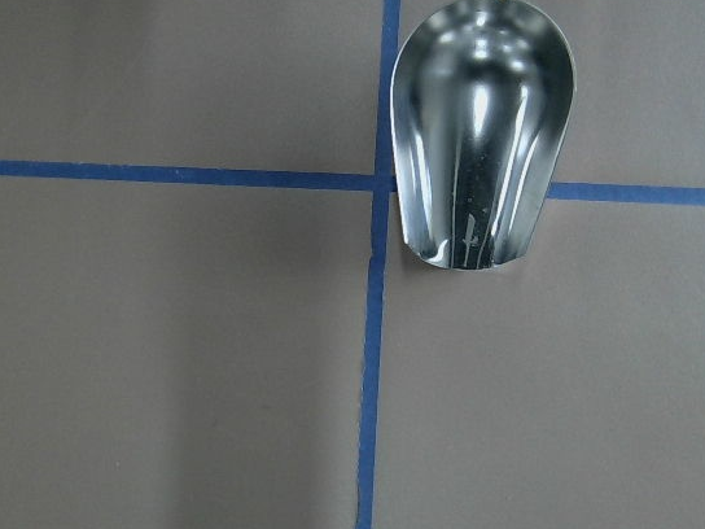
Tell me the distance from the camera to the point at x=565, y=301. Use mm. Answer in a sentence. Looking through the camera, the point at x=565, y=301 is about 354 mm away.
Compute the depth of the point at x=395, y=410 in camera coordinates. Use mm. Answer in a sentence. The camera is separated from the point at x=395, y=410 by 360 mm.
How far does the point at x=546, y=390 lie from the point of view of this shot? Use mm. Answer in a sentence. The point at x=546, y=390 sits 354 mm from the camera.
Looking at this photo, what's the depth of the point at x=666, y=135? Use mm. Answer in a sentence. The point at x=666, y=135 sits 351 mm from the camera.
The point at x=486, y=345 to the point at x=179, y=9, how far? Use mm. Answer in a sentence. The distance of the point at x=486, y=345 from the point at x=179, y=9 is about 281 mm.
